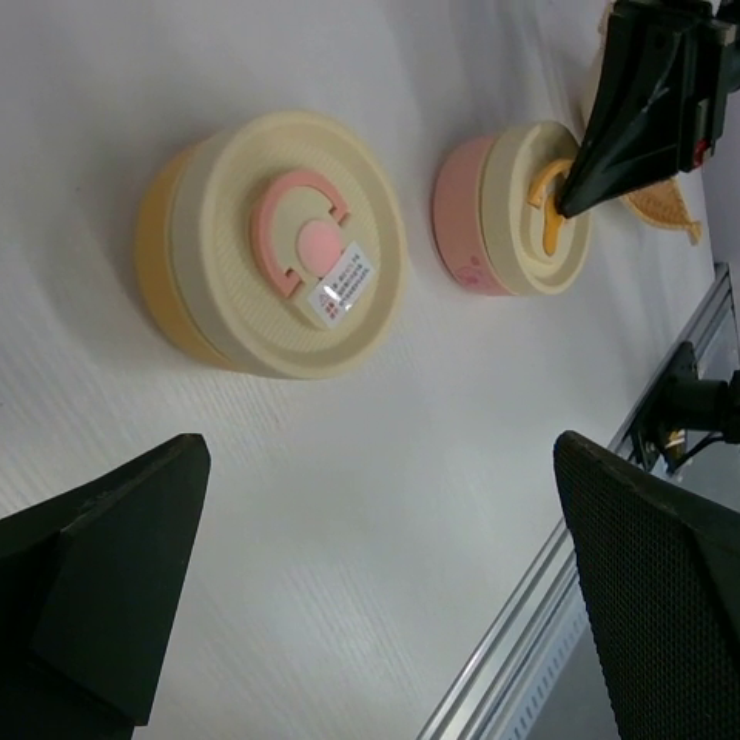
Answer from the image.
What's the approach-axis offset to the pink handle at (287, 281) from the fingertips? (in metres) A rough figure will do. About 0.11 m.
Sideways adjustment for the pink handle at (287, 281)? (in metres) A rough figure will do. 0.04 m to the left.
